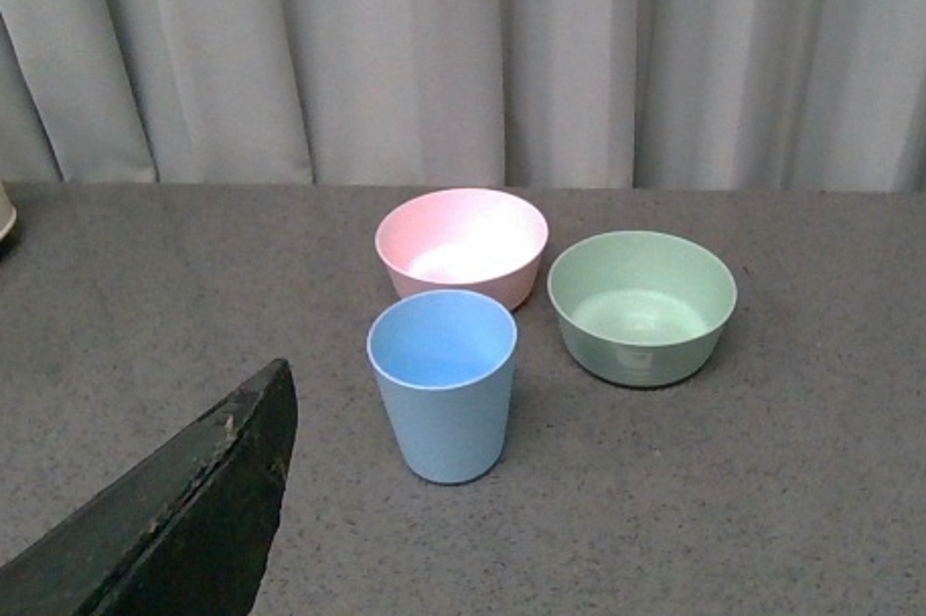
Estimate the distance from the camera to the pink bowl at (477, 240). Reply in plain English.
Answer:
From the viewpoint of this photo, the pink bowl at (477, 240) is 617 millimeters away.
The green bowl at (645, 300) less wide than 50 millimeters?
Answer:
no
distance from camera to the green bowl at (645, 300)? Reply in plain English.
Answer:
The green bowl at (645, 300) sits 561 millimeters from the camera.
